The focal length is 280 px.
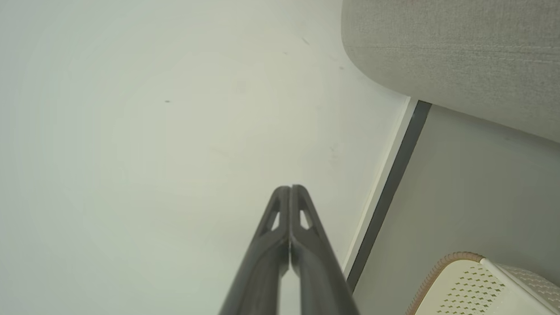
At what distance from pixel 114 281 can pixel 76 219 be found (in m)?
0.192

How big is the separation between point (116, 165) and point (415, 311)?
0.667m

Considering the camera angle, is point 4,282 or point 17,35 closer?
point 17,35

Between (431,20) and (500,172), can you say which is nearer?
(431,20)

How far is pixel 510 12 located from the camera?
17.9 centimetres

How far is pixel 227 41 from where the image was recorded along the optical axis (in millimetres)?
588

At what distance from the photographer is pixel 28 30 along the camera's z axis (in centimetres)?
53.2

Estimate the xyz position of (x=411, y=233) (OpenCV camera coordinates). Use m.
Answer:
(0.321, 0.185, 0.638)

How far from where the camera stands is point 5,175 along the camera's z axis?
23.45 inches

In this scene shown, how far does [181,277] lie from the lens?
738 millimetres

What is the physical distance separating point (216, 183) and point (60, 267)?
0.439 m

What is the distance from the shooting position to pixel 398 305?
618 millimetres

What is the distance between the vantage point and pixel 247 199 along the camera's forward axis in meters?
0.700

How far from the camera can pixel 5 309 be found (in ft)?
2.256

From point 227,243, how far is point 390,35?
61.0cm

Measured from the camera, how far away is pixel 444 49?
245 millimetres

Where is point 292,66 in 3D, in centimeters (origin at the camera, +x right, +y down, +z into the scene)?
(2.8, -19.5, 62.2)

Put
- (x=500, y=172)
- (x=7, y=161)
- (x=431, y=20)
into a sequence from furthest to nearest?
(x=7, y=161)
(x=500, y=172)
(x=431, y=20)

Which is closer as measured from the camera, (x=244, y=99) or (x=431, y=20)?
(x=431, y=20)

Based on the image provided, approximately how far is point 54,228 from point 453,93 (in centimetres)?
81.8

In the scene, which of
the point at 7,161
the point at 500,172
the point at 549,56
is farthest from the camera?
the point at 7,161

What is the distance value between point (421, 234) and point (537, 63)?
1.730ft

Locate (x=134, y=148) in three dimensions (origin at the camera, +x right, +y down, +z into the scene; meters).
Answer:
(-0.311, -0.017, 0.622)
